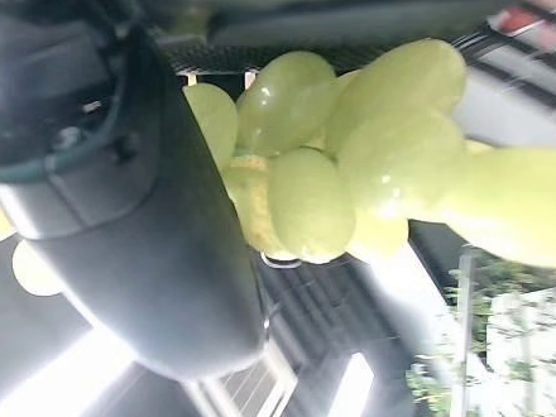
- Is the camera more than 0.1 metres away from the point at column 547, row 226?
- no
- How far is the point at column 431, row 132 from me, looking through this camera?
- 0.077 metres
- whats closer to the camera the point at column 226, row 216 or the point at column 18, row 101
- the point at column 18, row 101
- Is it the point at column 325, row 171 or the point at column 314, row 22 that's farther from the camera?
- the point at column 325, row 171
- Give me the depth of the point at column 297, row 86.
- 0.090 metres
